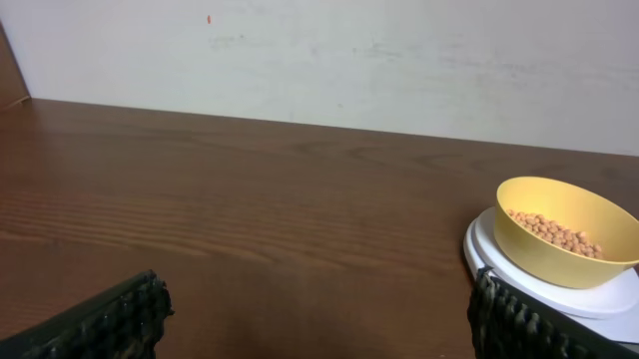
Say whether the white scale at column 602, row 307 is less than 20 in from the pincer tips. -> Yes.
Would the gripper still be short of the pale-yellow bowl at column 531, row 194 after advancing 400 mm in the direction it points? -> No.
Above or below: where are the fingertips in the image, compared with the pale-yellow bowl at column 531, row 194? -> Below.
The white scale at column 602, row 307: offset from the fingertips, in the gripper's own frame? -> Right 9.0 in, down 5.4 in and forward 4.7 in.
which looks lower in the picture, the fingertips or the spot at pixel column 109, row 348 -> The spot at pixel column 109, row 348.
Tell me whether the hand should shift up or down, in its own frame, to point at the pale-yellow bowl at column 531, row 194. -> Down.
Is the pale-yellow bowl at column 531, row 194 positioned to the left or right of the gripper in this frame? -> Right!
